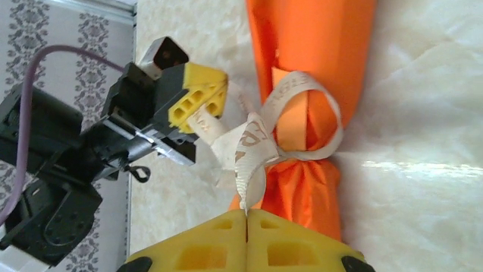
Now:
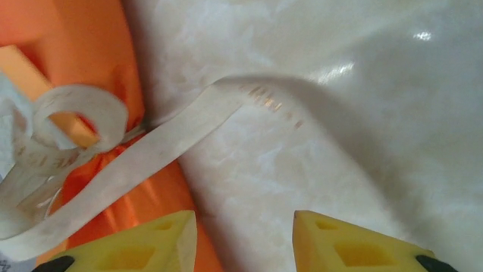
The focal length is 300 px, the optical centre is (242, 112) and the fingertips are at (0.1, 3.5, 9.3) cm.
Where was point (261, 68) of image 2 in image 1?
[461, 157]
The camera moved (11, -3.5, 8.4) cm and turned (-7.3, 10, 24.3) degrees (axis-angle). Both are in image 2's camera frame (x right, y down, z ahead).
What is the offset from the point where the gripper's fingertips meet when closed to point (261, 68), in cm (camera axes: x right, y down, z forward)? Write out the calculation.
In image 1: (461, 157)
Lens distortion: small
With the camera's turn undone = (461, 157) rotated by (7.3, -10, -24.3) degrees = (383, 42)
Disparity in x = 383 − 261 = 122 px
Pixels from centre = 383 − 242 = 141 px
Depth = (focal length × move right − pixels from centre × move ahead) ÷ disparity = (300 × 11 − 141 × 8.4) ÷ 122 = (3300 − 1184.4) ÷ 122 = 2115.6 ÷ 122 = 17.3 cm
Right of the camera = (x − centre x) × depth ÷ focal length = (261 − 242) × 17.3 ÷ 300 = 1.1 cm
Down from the camera = (y − centre y) × depth ÷ focal length = (68 − 112) × 17.3 ÷ 300 = -2.5 cm
Offset = (right, down, depth) − fingertips = (1.1, -2.5, 17.3) − (0.1, 3.5, 9.3) = (1.0, -6.0, 8.0) cm
Is that point where the fingertips would close? no
